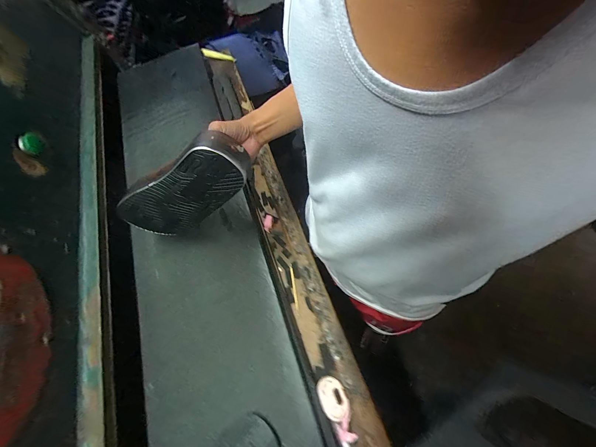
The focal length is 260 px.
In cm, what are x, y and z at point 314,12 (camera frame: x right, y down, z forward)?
(1.3, -16.0, 19.9)

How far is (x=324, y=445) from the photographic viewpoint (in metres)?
0.386

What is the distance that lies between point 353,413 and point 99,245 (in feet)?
1.665

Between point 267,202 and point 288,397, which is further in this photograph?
point 267,202

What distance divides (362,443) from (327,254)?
29.4 centimetres

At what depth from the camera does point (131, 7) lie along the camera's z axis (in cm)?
144.6

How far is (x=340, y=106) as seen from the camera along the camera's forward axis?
8.84 inches

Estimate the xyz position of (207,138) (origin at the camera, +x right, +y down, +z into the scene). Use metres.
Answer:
(-0.269, -0.252, 0.777)

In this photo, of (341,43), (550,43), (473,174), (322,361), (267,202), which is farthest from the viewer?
(267,202)

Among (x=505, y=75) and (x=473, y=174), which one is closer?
(x=505, y=75)

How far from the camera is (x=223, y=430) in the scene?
0.393 metres

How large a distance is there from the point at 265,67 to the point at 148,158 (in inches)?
62.01

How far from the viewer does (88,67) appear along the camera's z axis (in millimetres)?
615

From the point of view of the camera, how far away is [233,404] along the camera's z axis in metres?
0.412

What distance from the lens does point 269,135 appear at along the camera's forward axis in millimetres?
457

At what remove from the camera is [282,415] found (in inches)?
15.51

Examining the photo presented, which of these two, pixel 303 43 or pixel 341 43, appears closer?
pixel 341 43

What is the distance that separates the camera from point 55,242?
39.2cm

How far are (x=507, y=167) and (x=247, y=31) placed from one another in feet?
7.559

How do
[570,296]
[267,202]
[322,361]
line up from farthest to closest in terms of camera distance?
[267,202] → [322,361] → [570,296]

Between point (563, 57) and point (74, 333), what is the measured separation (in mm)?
557

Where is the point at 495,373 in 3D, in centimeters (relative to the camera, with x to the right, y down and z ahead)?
(27.5, 20.8, 36.4)

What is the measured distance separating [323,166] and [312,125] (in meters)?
0.058
